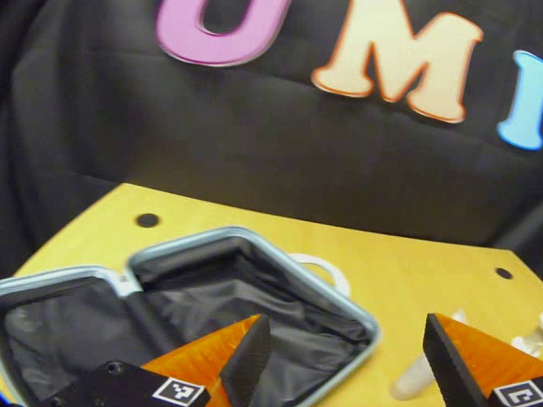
Question: closer to camera: the surface at column 421, row 54 or the surface at column 361, row 189? Use a full sentence.
Answer: Comparing the surface at column 421, row 54 with the surface at column 361, row 189, the nearer to the camera is the surface at column 421, row 54.

Question: What margin of depth does the surface at column 397, row 22 have over the surface at column 235, row 348? [m] Use a full sentence.
Answer: The surface at column 397, row 22 is farther from the camera than the surface at column 235, row 348 by 0.332 meters.

Question: Which is nearest the camera out of the surface at column 456, row 199 and the surface at column 221, row 39? Use a full sentence.
Answer: Weighing the surface at column 456, row 199 against the surface at column 221, row 39 for camera distance, the nearer is the surface at column 221, row 39.

Question: Range to the surface at column 494, row 325? [m] Use a full sentence.
Answer: From the look of it, the surface at column 494, row 325 is 0.391 meters from the camera.

Question: How much distance lies between the surface at column 494, row 325 and the surface at column 456, row 199, point to point? [m] Use a full sentence.
Answer: The distance from the surface at column 494, row 325 to the surface at column 456, row 199 is 0.348 meters.

